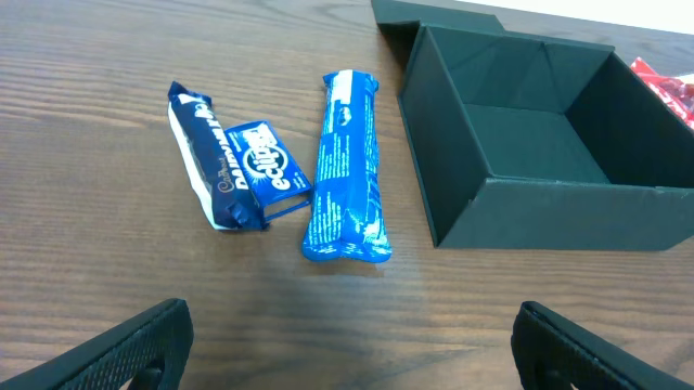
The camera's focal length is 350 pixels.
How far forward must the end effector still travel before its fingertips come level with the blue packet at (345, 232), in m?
Roughly 0.117 meters.
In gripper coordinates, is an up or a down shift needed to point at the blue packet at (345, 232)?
Down.
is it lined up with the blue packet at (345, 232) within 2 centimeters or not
No.
